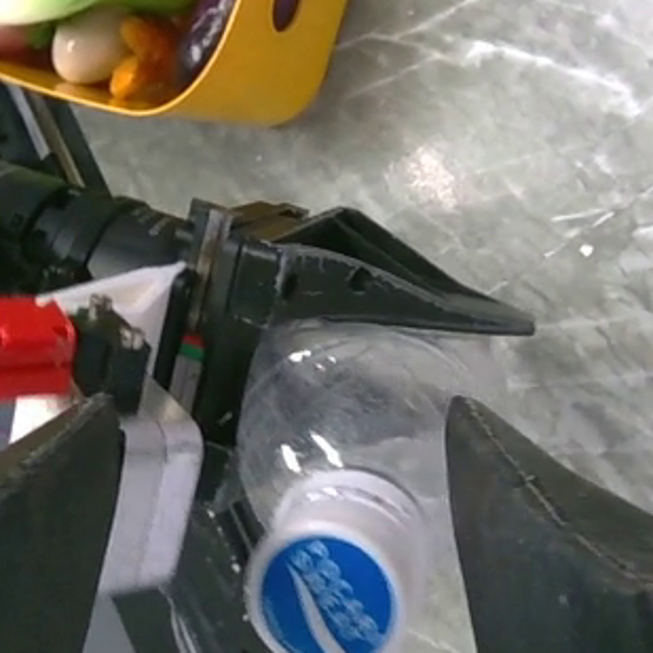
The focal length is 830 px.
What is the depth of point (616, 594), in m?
0.066
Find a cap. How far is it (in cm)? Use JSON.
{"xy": [339, 556], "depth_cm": 14.3}
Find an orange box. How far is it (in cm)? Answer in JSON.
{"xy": [263, 75], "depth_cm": 42.8}
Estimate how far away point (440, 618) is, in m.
0.460
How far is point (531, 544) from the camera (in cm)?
9.3
